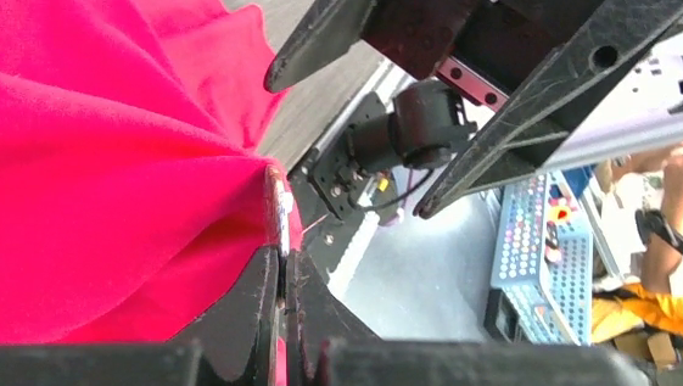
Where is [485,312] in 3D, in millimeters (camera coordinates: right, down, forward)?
(216, 182, 828)

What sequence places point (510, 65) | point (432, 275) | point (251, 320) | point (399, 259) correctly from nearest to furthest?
point (251, 320) < point (510, 65) < point (399, 259) < point (432, 275)

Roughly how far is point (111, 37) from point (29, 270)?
23.5 centimetres

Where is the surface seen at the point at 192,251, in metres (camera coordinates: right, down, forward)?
(-0.058, 0.023, 0.200)

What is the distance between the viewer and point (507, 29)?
23.5 centimetres

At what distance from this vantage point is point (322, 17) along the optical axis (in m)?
0.201

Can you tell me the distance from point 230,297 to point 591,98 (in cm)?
17.0

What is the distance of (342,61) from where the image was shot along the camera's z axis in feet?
2.217

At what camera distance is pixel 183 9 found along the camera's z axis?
473 millimetres

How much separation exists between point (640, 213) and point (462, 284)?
847 millimetres

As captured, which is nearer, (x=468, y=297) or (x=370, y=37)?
(x=370, y=37)

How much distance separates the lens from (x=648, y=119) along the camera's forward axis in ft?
2.662

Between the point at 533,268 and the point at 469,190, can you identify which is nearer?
the point at 469,190

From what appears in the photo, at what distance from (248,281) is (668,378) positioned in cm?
403.9

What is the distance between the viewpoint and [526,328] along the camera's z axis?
87.9 centimetres

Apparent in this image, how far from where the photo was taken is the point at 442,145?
1.754 feet

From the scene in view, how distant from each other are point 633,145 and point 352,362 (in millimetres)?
909

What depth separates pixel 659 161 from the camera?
162.2cm

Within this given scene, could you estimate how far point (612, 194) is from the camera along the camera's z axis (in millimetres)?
1529

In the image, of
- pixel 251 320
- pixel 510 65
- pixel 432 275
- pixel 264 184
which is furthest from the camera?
pixel 432 275

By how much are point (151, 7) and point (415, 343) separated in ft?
1.553

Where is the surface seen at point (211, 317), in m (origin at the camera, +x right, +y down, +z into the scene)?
(-0.022, 0.021, 0.088)

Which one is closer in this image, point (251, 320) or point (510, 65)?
point (251, 320)
